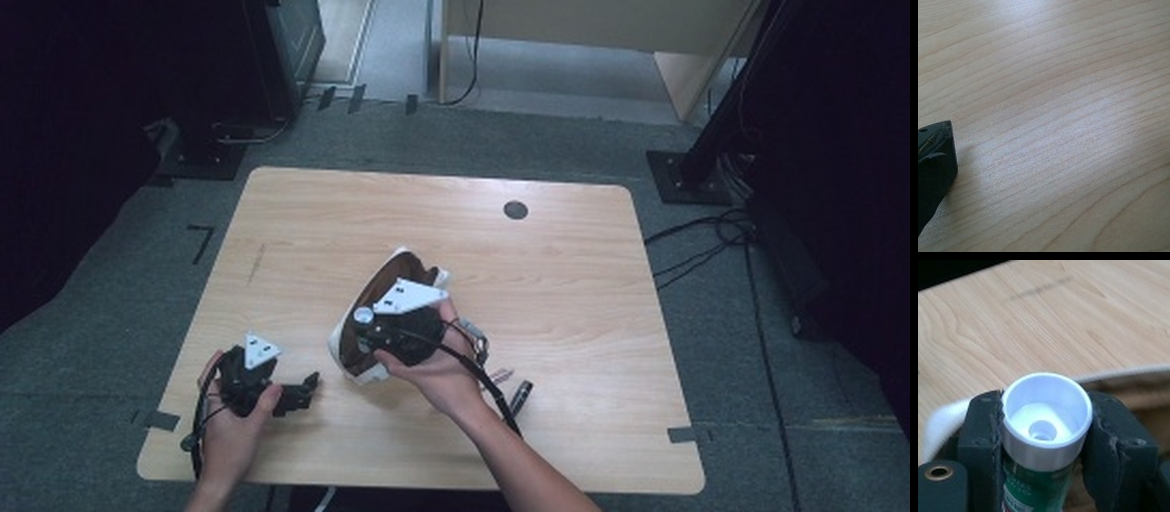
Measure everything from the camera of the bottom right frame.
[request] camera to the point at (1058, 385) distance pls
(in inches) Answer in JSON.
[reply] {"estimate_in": 4.1}
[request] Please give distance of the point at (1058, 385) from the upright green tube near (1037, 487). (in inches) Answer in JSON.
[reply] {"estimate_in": 1.2}
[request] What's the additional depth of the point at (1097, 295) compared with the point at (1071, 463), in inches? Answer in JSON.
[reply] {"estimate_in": 11.1}
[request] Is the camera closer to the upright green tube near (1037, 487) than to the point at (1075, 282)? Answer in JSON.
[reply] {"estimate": true}
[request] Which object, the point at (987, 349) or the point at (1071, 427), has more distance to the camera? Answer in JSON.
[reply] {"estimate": "point at (987, 349)"}
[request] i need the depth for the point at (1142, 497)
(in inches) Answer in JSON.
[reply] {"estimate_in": 3.1}
